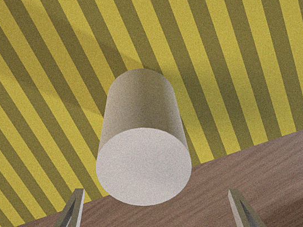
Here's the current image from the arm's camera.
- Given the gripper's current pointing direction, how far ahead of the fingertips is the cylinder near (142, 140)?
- 0.025 meters
